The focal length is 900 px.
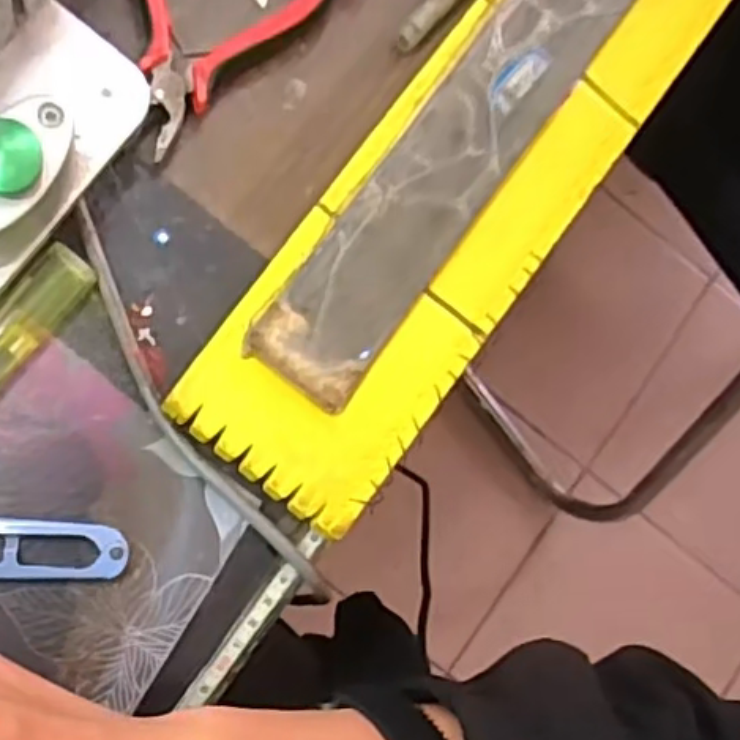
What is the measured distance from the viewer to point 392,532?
1.044 m

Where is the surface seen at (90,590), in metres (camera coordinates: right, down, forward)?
(-0.100, 0.078, 0.303)

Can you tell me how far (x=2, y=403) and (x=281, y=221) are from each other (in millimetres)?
127

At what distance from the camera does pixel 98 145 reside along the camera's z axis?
325mm

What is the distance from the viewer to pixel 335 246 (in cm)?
34.7

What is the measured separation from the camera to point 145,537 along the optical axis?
0.313 metres

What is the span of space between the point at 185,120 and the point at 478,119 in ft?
0.362

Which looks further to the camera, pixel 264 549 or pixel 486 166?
pixel 486 166

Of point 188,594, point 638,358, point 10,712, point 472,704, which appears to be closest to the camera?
point 10,712

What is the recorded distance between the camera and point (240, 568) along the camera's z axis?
1.055ft

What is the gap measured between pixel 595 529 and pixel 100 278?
34.26 inches

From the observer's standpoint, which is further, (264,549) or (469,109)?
(469,109)

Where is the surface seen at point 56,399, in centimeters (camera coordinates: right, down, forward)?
(-11.4, 1.1, 31.6)

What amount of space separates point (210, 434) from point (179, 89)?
5.11 inches

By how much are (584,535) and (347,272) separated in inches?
32.32

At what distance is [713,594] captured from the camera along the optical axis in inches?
44.44

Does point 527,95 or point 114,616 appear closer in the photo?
point 114,616

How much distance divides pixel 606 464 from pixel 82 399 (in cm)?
94.8

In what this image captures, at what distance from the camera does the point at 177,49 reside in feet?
1.180

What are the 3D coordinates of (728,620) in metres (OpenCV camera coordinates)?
(0.418, 0.308, 1.126)

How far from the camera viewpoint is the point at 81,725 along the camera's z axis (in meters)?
0.203

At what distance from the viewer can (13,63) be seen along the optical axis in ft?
1.052

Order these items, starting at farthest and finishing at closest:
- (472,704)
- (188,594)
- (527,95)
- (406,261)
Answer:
(527,95)
(406,261)
(188,594)
(472,704)
